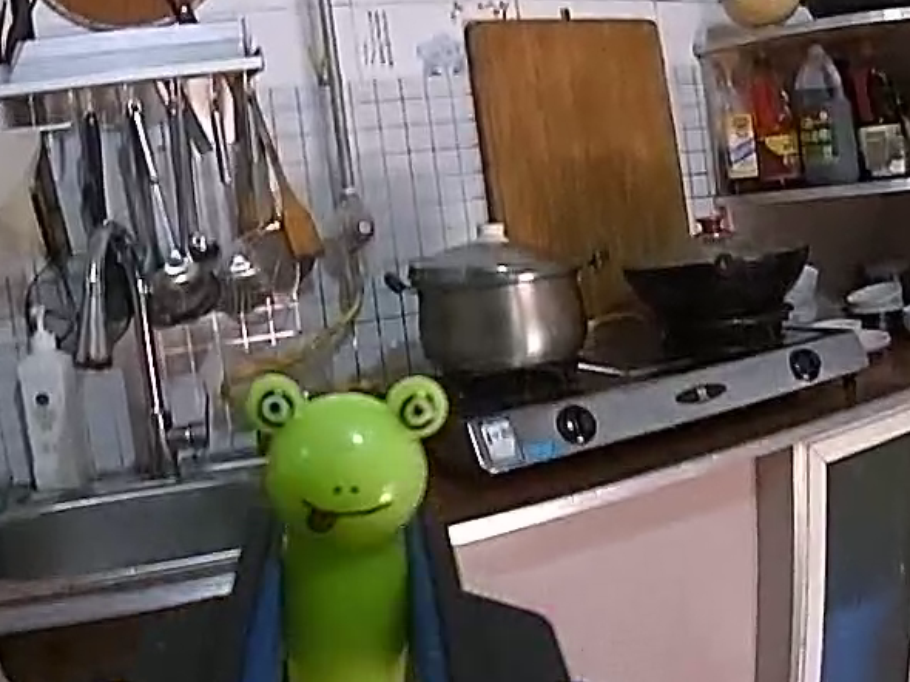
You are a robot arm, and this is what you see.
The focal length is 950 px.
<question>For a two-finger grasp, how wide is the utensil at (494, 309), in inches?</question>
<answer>9</answer>
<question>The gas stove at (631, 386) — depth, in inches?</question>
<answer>49</answer>
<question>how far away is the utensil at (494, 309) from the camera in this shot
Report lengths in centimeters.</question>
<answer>128</answer>
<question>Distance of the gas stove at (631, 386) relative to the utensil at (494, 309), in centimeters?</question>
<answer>22</answer>
